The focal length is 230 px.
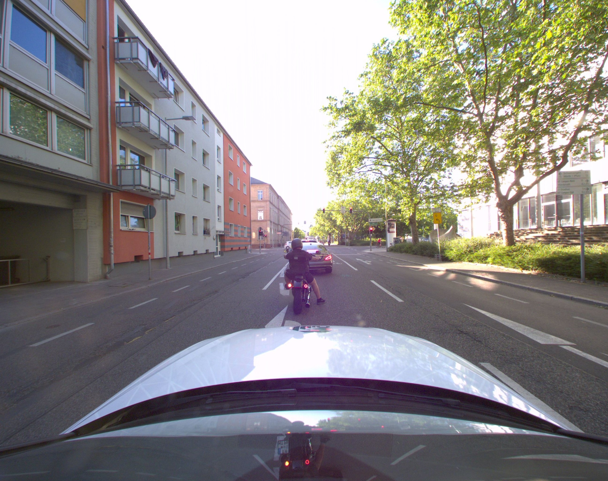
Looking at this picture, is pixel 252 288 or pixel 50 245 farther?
pixel 50 245

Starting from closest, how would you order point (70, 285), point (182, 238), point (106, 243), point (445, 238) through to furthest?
1. point (70, 285)
2. point (106, 243)
3. point (182, 238)
4. point (445, 238)

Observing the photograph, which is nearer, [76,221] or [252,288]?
[252,288]

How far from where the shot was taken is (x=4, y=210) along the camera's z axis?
9049mm

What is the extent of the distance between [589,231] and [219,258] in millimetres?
25941

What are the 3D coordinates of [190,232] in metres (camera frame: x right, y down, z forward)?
(-8.28, -0.46, 16.00)

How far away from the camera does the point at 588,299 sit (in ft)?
18.3

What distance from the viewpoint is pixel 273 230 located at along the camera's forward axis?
54.1 metres

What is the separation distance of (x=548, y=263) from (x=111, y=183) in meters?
17.7

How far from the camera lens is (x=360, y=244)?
5294cm

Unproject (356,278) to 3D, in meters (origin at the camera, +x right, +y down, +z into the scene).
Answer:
(1.90, 1.53, 9.01)

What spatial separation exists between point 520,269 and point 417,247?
366 inches

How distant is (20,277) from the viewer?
8.97m

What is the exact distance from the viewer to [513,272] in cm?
935

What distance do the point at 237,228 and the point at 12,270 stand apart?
59.2 ft

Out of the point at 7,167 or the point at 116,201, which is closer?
the point at 7,167

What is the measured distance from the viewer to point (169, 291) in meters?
7.51

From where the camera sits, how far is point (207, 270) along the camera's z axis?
13.2 meters

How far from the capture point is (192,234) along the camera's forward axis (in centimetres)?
1625

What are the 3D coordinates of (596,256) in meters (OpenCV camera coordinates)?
(9.34, 0.55, 7.36)

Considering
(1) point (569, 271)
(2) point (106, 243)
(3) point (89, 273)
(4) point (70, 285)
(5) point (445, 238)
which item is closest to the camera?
(1) point (569, 271)

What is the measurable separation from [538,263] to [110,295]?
1533 cm

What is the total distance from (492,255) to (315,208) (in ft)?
215
